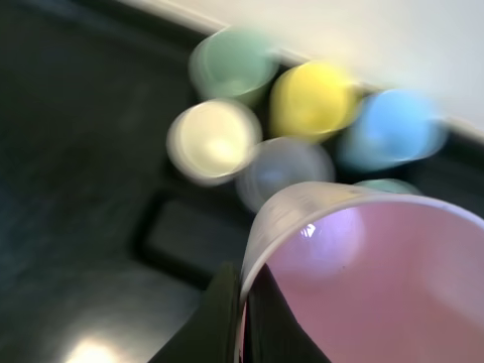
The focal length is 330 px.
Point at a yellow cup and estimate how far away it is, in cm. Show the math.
Position in the image: (315, 95)
Opposite edges: (271, 100), (356, 102)
Size in the image = √((356 - 271)² + (102 - 100)²) = 85 px
True size ≈ 8.8 cm
Distance = focal length · true size / size in the image = 330 · 8.8 / 85 = 34.2 cm
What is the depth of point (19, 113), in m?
0.402
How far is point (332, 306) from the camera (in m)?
0.144
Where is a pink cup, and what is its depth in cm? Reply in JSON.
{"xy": [406, 281], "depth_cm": 12.8}
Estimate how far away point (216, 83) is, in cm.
34.6
